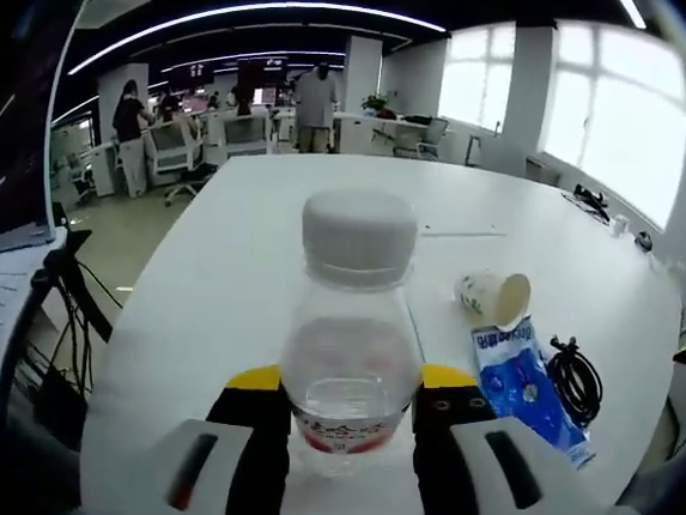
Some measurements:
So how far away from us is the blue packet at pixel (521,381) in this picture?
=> It's about 18 cm away.
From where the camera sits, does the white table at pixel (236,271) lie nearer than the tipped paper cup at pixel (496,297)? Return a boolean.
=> False
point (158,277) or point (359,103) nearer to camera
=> Should be point (158,277).
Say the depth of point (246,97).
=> 166 cm or so.
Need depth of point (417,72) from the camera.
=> Somewhere near 427 cm.
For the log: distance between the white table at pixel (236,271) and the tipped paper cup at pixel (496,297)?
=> Just about 33 cm.
